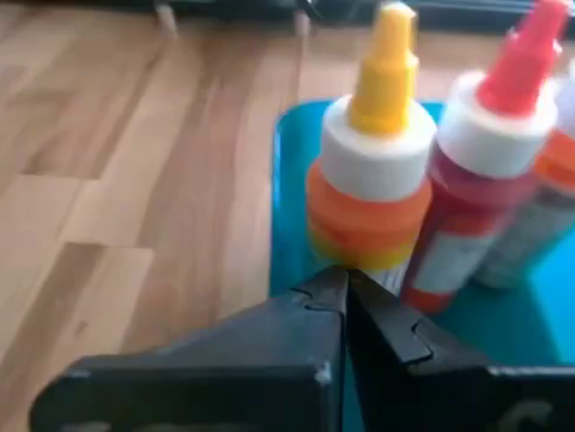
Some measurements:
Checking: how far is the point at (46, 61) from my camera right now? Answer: Approx. 281 mm
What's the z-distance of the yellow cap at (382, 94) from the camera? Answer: Approx. 82 mm
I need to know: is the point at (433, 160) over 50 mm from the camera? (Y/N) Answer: Y
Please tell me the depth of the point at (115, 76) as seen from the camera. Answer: Approx. 270 mm
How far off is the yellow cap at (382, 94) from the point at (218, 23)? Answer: Approx. 270 mm
